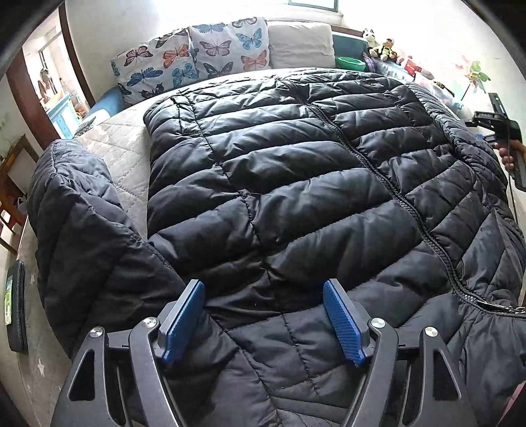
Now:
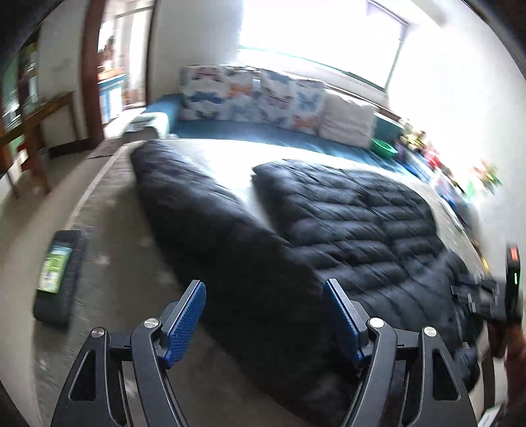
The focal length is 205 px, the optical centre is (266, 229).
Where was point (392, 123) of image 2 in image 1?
[354, 38]
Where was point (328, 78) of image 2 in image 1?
[270, 13]
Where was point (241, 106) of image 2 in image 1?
[181, 68]
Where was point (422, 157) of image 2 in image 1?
[397, 65]
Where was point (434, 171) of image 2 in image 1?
[414, 76]
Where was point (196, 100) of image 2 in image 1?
[135, 82]
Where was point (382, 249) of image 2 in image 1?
[333, 151]
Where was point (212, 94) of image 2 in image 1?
[148, 70]
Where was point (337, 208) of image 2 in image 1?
[241, 113]
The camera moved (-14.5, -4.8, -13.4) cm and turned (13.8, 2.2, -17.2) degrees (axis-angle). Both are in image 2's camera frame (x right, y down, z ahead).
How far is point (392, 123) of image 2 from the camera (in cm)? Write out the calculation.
In image 1: (354, 38)
Lens distortion: too large to triangulate
Depth ≈ 185.6 cm
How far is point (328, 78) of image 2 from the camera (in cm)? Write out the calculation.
In image 1: (270, 13)
Lens distortion: too large to triangulate
Depth ≈ 208.0 cm
